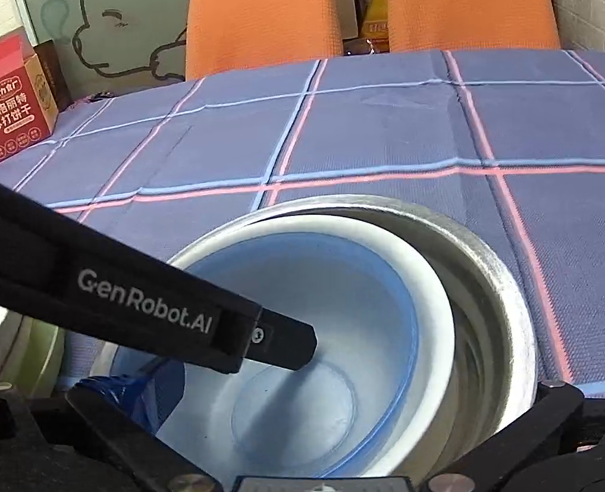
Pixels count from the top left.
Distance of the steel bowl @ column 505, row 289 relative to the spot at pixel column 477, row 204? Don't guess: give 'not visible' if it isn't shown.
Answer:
138 millimeters
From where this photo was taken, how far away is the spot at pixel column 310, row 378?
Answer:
148 millimeters
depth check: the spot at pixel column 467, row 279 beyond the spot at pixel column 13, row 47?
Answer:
no
